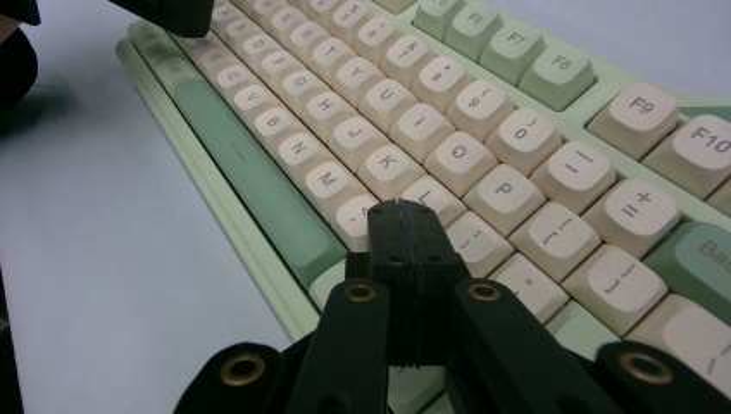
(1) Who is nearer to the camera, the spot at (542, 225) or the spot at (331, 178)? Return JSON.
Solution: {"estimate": "spot at (542, 225)"}
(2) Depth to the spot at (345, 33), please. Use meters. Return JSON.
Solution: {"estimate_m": 0.163}
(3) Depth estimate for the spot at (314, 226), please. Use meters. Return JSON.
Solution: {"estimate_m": 0.122}
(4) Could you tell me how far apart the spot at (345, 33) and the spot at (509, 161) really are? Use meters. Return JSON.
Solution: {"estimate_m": 0.093}
